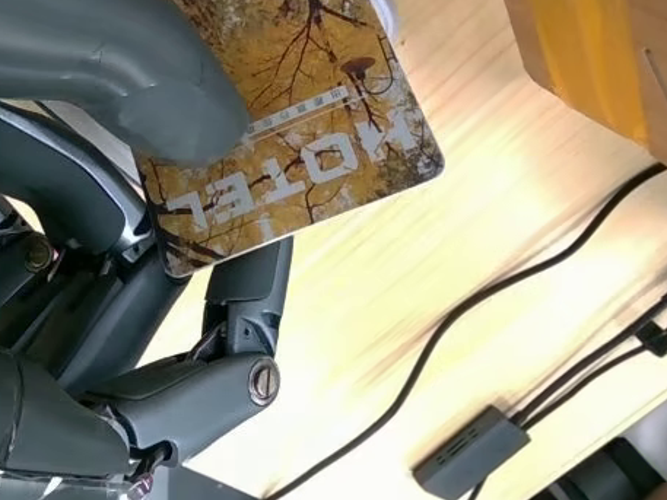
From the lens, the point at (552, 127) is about 29 cm away.
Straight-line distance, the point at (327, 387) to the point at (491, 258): 10 cm.
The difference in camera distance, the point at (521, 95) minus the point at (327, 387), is -6 cm.
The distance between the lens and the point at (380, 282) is 30 cm.
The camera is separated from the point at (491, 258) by 33 cm.
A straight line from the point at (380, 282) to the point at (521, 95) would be 10 cm long.
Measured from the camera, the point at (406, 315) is 32 cm away.
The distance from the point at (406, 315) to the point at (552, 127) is 11 cm.
